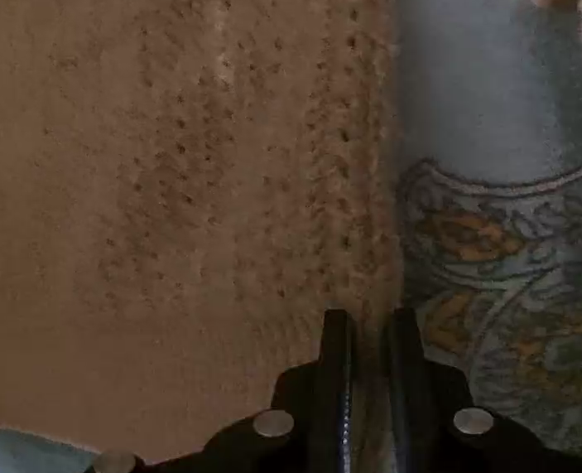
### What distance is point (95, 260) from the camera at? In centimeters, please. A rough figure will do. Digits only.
22

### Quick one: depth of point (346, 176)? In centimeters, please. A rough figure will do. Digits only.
15

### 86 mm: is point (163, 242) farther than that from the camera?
yes

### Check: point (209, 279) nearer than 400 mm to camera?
yes

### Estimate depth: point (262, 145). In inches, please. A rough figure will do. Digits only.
7

